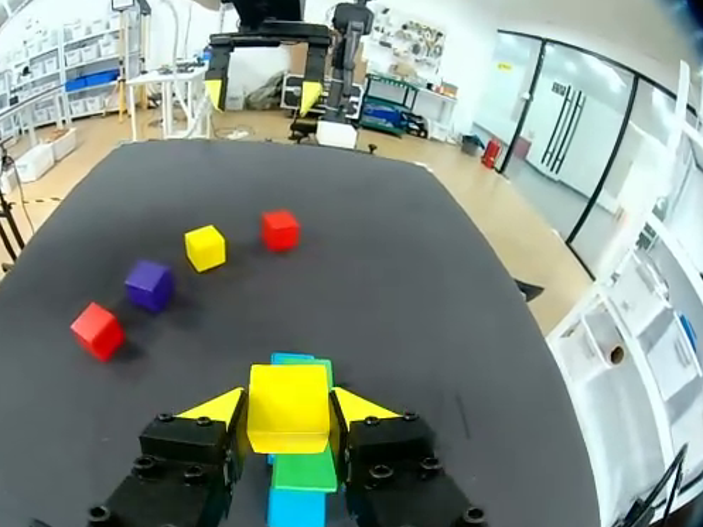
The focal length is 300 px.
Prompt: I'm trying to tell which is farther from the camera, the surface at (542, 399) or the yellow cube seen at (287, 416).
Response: the surface at (542, 399)

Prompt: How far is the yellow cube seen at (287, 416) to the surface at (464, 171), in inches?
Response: approx. 151.7 in

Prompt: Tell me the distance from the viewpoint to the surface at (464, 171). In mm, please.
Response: approx. 3448 mm

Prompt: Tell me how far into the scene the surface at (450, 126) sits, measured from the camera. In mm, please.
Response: approx. 4357 mm

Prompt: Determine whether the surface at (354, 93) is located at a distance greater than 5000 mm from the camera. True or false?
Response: false

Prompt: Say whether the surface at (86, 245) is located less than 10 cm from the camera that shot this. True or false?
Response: false

